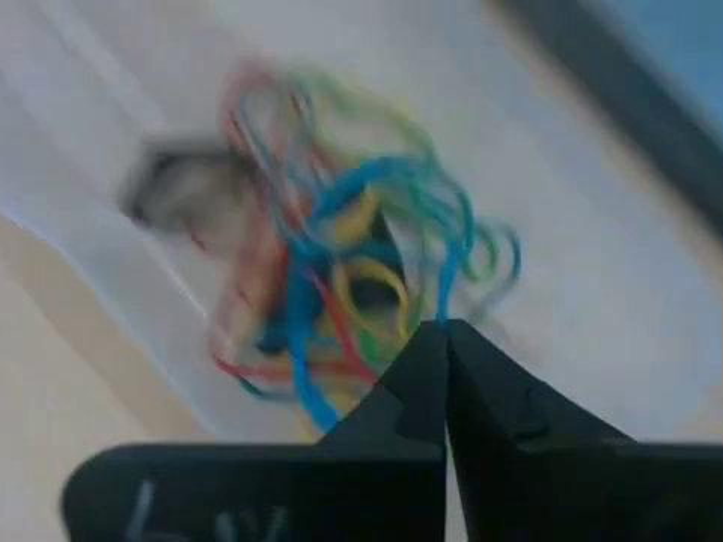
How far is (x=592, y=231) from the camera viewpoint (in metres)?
0.22

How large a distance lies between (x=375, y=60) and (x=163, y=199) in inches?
4.50

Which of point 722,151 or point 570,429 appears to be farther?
point 722,151

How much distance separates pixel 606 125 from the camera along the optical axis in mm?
220

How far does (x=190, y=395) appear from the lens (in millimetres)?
210

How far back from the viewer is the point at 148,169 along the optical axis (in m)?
0.22

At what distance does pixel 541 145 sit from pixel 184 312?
17.5cm

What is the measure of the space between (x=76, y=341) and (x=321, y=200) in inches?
4.76

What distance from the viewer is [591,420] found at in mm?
63

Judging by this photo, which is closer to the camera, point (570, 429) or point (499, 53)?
point (570, 429)

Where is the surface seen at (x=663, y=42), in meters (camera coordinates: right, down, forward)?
(0.143, -0.108, 0.223)

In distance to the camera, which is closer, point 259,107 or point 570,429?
point 570,429

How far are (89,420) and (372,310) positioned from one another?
5.08 inches

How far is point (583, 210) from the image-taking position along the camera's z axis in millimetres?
217

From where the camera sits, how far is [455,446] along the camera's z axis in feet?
0.28

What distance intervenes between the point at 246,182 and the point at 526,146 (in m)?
0.13

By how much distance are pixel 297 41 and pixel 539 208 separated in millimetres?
135

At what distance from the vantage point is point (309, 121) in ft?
0.72

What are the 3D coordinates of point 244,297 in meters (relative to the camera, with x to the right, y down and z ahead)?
(-0.050, 0.011, 0.212)

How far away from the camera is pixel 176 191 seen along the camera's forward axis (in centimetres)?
21.8

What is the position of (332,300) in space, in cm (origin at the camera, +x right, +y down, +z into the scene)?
(-1.1, 1.1, 19.3)
